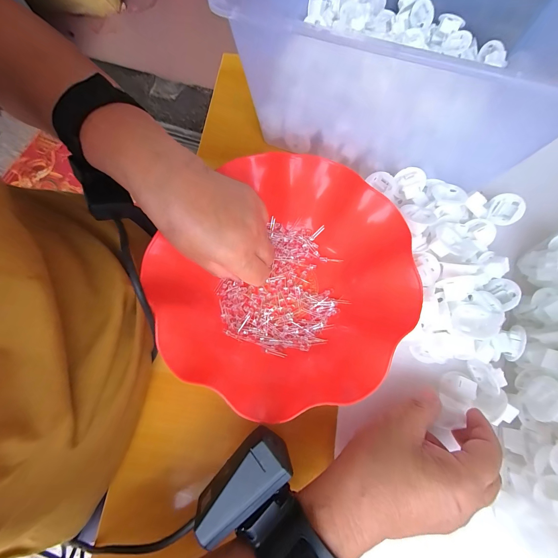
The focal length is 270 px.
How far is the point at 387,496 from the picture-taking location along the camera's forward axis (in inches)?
6.41

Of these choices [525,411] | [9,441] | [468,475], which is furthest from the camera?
[525,411]

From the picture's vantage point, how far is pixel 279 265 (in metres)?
0.293

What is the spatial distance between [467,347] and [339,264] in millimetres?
137

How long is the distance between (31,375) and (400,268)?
272 mm

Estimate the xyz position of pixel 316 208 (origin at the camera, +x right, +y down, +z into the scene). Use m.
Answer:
(0.041, -0.076, 0.288)

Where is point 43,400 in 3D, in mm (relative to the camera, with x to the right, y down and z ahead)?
(-143, 73, 163)

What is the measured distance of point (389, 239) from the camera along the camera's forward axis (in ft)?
0.813

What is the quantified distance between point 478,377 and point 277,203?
25.8cm

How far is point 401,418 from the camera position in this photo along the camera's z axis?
198mm

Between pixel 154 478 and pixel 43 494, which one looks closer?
pixel 43 494

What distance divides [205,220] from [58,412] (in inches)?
6.23

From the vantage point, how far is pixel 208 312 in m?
0.260

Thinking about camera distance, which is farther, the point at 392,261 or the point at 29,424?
the point at 392,261

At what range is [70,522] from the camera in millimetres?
228

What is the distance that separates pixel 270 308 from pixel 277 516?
16.1cm

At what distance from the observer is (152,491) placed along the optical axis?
235 mm

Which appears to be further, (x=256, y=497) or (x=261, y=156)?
(x=261, y=156)

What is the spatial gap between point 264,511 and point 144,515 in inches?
5.31

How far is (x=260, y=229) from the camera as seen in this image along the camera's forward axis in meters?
0.229

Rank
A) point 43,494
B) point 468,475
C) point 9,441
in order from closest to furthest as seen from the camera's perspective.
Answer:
1. point 9,441
2. point 468,475
3. point 43,494

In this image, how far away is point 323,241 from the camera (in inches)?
11.71

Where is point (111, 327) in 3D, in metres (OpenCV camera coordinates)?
(-0.134, 0.039, 0.216)
